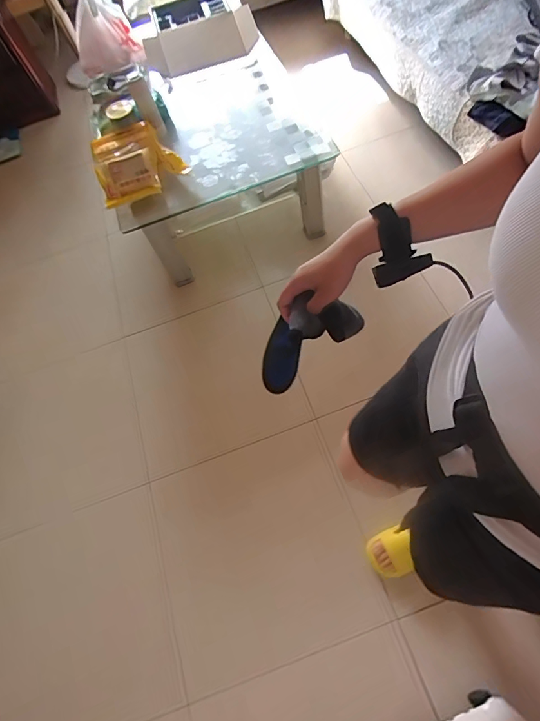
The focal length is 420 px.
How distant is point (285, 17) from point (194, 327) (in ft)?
6.126

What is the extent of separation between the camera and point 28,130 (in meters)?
2.103

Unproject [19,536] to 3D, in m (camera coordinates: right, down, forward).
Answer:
(-0.789, 0.548, 1.398)

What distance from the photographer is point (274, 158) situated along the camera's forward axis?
1404 millimetres

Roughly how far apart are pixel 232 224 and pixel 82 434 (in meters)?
0.951

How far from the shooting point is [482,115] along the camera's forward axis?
1.374 meters

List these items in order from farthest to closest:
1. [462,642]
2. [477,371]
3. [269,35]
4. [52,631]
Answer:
[269,35] > [52,631] > [462,642] > [477,371]

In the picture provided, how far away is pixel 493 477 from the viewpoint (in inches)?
14.52

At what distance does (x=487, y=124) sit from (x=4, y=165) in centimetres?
218.9

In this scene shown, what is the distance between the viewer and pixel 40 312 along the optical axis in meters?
1.690

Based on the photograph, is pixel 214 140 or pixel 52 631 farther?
pixel 214 140

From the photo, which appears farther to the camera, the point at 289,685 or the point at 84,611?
the point at 84,611

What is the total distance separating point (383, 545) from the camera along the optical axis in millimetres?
1203

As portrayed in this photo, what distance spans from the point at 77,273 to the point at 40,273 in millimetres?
149

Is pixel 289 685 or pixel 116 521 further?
pixel 116 521

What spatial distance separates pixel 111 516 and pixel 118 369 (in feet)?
1.741

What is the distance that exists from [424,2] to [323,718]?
2569mm

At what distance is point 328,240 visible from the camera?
178.7cm

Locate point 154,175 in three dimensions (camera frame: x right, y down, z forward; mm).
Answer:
(-379, -619, 1362)

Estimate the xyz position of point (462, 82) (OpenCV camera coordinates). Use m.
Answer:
(0.713, -1.034, 1.470)

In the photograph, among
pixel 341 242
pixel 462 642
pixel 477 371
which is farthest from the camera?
pixel 462 642

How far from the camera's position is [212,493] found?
4.602 ft

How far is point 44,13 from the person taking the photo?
2.062 meters
